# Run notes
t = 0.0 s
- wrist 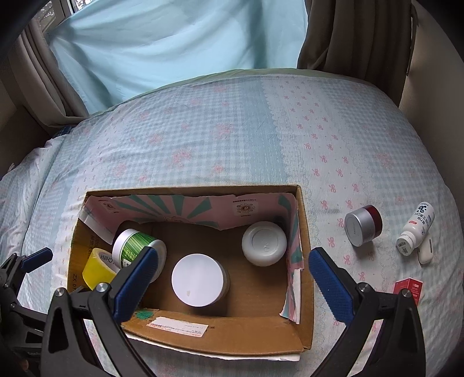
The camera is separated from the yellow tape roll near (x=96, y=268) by 0.165 meters.
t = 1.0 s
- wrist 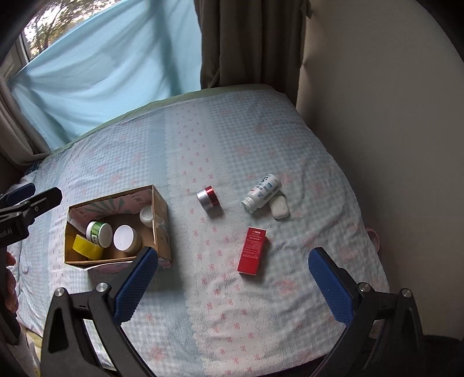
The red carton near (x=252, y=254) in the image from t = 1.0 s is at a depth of 0.364 meters.
